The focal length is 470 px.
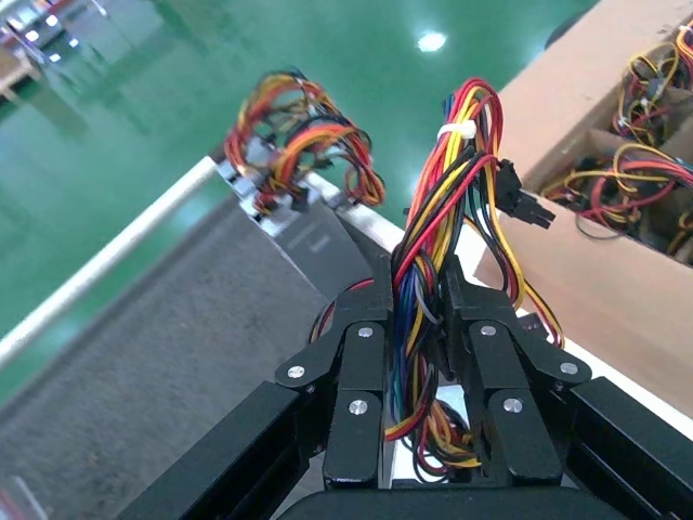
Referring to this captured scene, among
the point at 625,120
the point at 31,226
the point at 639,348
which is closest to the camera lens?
the point at 639,348

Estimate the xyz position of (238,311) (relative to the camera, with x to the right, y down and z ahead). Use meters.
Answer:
(-0.147, 0.071, 0.665)

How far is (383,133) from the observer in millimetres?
2506

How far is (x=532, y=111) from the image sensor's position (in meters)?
0.53

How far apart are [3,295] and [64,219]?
65.6 cm

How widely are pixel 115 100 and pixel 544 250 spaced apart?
4635 mm

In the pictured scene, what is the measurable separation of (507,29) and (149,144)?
2.74 metres

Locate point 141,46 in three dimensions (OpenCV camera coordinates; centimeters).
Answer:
(-190.6, -199.9, 457.2)

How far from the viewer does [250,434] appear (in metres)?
0.09

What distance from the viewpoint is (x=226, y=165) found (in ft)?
1.91

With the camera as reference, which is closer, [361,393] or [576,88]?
[361,393]

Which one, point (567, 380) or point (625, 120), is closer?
point (567, 380)

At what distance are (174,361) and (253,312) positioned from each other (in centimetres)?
12.7

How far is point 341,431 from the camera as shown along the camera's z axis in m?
0.09

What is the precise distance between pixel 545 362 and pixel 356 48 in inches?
123.14

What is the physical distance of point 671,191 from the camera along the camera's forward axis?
1.337ft

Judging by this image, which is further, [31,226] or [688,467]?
[31,226]

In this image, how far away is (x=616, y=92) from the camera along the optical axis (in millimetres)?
490

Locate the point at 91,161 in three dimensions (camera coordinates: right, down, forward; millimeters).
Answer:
(-2025, -782, 3933)

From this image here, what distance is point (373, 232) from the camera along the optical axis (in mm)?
524

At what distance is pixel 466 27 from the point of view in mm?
2544

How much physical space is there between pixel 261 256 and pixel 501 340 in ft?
2.04

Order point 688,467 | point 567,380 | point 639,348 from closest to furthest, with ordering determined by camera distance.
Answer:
point 688,467, point 567,380, point 639,348
